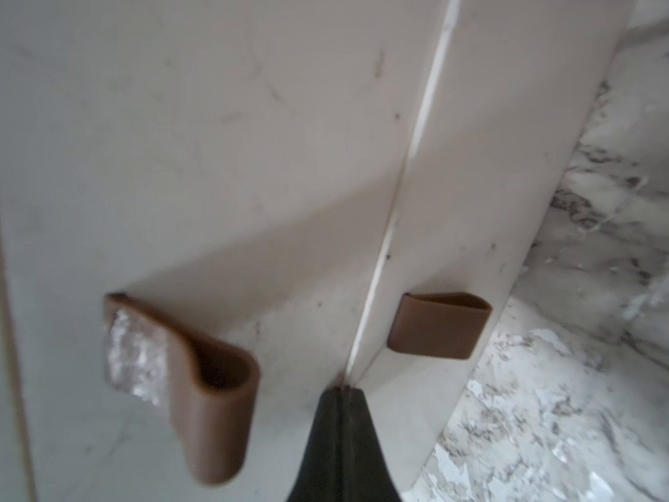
<question>How much farther from the viewer is the spot at (288, 415) than the spot at (103, 451)?</question>
<answer>approximately 0.025m</answer>
<question>What depth would a depth sensor at the camera report for the spot at (598, 178)?</question>
<answer>approximately 0.099m</answer>
<question>What distance is the spot at (574, 462) from the camera at?</question>
<answer>approximately 0.102m</answer>
<question>Determine the additional camera distance of the spot at (624, 208) over the spot at (46, 48).</question>
<answer>approximately 0.057m</answer>
<question>Check whether the distance from the camera to the spot at (355, 212) exceeds 0.09m. (yes/no)</question>
<answer>no</answer>
